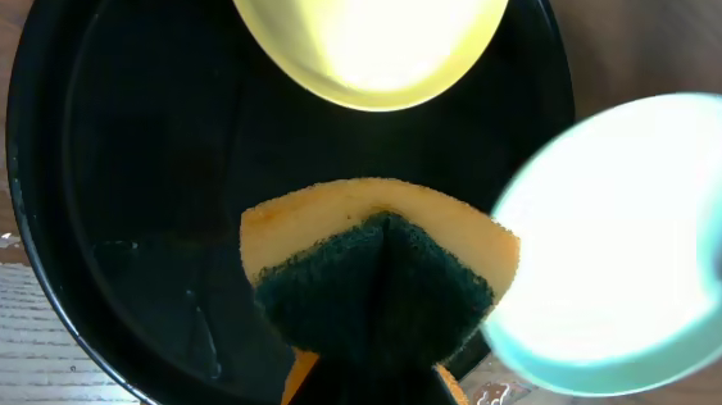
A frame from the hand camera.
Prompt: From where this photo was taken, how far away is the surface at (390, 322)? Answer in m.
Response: 0.072 metres

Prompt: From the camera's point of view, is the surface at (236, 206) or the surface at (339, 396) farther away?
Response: the surface at (236, 206)

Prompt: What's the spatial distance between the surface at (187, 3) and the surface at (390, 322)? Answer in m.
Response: 0.212 metres

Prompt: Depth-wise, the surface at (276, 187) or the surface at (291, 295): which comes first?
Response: the surface at (291, 295)

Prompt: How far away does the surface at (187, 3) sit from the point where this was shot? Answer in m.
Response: 0.216 metres

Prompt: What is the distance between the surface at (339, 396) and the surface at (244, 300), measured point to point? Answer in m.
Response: 0.198 metres

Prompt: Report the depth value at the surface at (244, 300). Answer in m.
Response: 0.252 metres

